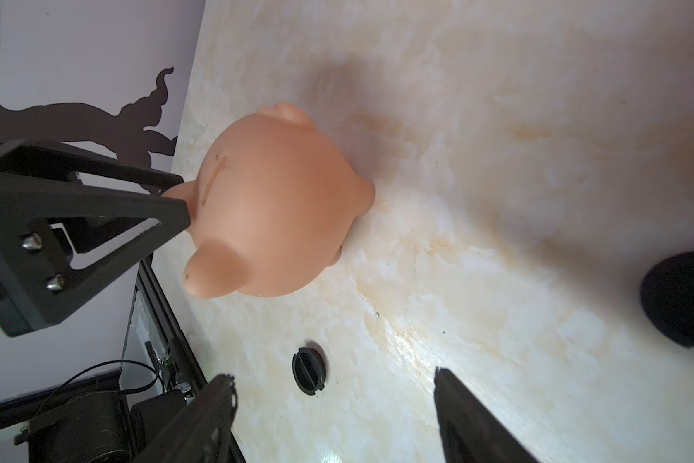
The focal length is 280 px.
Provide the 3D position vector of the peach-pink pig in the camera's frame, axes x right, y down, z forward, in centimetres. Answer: (-2.9, -1.4, 14.4)
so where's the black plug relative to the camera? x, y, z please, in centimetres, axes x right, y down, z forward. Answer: (-1.9, 10.9, 23.5)
